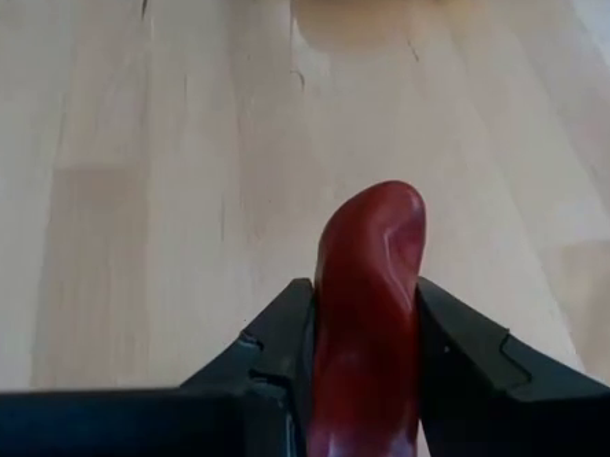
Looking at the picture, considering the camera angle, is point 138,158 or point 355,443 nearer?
point 355,443

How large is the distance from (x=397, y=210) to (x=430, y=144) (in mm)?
156

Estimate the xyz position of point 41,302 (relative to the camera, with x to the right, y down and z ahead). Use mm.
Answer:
(-112, 32, 191)

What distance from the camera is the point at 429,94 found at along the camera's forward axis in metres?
0.256

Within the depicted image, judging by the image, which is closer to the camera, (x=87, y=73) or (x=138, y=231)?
(x=138, y=231)

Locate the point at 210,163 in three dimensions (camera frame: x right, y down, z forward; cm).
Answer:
(-4.8, -3.3, 22.7)

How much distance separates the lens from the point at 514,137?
244 mm

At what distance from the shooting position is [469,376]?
0.214 ft

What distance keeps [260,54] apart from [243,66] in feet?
0.046

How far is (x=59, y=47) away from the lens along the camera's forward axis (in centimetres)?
25.8

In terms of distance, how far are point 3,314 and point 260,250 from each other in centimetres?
11.1

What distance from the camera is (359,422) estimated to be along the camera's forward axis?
0.089 meters

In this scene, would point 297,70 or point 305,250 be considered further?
point 297,70

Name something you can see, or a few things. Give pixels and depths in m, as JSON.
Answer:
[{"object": "long red chili pepper", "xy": [370, 277], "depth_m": 0.089}]

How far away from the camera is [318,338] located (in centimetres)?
9.2

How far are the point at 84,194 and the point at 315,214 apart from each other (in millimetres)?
111

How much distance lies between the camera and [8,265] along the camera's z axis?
0.647ft

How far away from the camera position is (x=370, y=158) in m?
0.233
